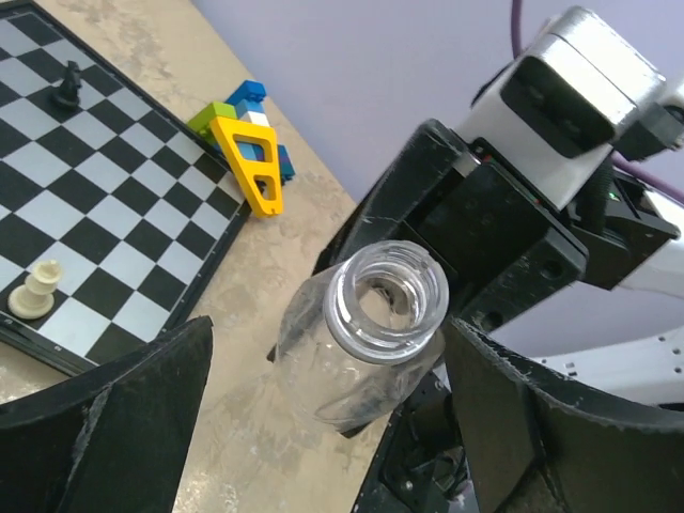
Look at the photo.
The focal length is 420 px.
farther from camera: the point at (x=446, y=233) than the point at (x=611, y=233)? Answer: no
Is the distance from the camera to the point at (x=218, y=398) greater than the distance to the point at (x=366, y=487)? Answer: no
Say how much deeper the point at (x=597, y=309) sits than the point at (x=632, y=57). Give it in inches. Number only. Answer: 22.0
